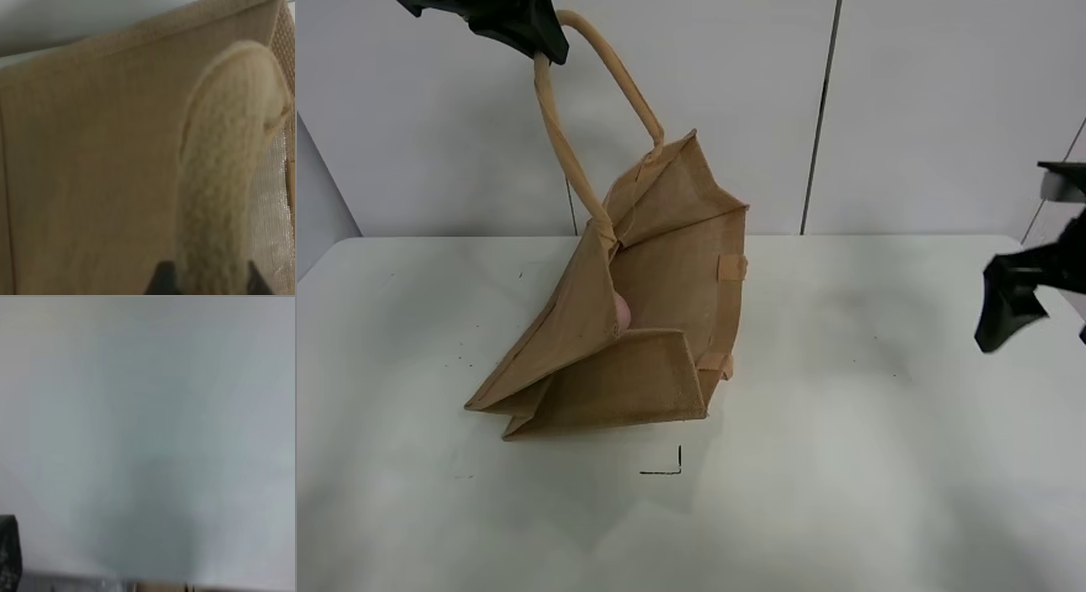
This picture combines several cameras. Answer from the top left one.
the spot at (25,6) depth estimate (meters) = 0.423
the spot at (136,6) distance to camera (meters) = 0.471
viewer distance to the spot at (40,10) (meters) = 0.433
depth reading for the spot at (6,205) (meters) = 0.434
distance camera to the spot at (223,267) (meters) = 0.090
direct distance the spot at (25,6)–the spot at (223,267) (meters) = 0.370
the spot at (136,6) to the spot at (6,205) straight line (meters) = 0.195
